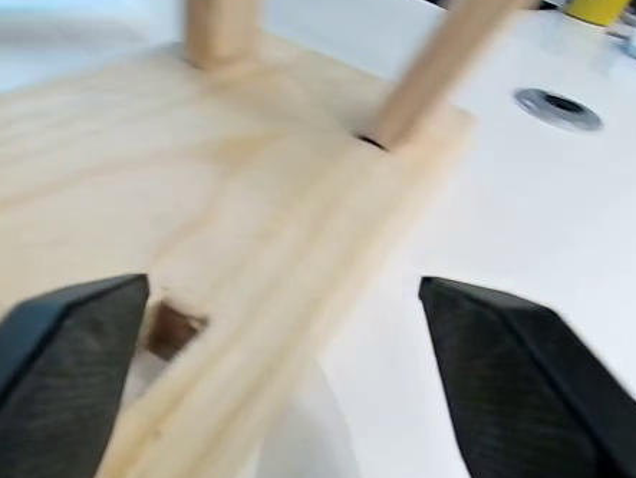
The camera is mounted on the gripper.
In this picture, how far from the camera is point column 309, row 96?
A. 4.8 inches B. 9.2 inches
B.

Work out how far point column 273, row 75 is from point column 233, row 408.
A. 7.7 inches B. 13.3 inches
A.

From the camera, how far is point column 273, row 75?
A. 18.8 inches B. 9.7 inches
B.

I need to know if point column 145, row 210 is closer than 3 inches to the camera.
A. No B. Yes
A.

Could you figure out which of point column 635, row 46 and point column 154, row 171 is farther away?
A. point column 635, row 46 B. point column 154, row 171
A.

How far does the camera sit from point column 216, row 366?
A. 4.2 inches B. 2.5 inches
A.

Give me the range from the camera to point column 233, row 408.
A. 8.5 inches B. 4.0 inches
B.

